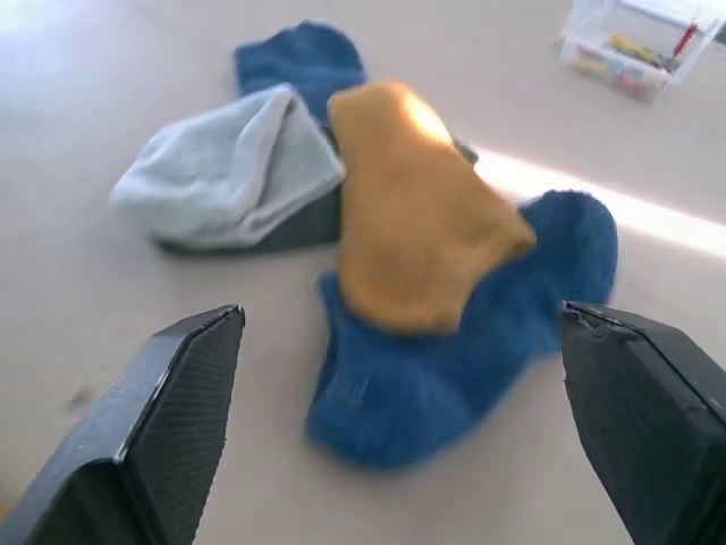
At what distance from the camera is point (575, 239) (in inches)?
8.41

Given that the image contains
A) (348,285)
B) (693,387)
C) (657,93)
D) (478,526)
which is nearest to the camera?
(693,387)

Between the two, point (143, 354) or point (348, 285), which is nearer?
point (143, 354)

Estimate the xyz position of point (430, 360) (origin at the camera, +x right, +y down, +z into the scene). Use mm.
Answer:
(31, 38, 189)

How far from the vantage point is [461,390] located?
17.9 centimetres

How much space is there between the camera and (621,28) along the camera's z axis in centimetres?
39.8

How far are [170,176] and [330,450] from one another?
5.89 inches

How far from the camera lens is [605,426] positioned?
0.255ft

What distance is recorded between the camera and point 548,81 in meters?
0.373

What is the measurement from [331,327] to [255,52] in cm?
23.7

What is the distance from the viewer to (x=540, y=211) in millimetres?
227

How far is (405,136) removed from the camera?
25.5 centimetres

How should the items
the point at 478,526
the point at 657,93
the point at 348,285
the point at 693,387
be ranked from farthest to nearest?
the point at 657,93 → the point at 348,285 → the point at 478,526 → the point at 693,387

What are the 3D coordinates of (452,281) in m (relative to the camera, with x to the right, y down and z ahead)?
(0.044, 0.004, 0.205)

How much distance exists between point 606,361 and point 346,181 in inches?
6.96

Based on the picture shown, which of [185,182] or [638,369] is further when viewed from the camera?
[185,182]

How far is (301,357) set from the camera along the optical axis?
0.198m

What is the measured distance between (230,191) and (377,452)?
0.132m

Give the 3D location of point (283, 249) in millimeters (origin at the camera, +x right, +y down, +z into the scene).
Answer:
(-37, -11, 226)

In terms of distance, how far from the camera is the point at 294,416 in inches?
7.12

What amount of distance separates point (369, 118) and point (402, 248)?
9.0 centimetres

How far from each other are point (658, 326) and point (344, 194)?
17.4 cm

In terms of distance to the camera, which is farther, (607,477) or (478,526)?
(478,526)
